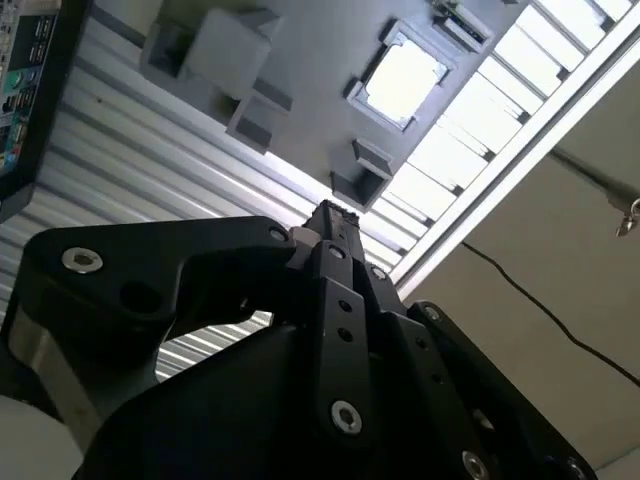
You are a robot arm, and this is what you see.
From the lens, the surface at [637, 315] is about 1514 mm away.
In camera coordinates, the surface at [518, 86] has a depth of 313 mm.
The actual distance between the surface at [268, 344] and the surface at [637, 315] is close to 1918 mm.
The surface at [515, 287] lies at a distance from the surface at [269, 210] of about 1313 mm.
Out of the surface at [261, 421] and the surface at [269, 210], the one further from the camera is the surface at [269, 210].
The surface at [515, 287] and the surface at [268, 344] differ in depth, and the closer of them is the surface at [268, 344].
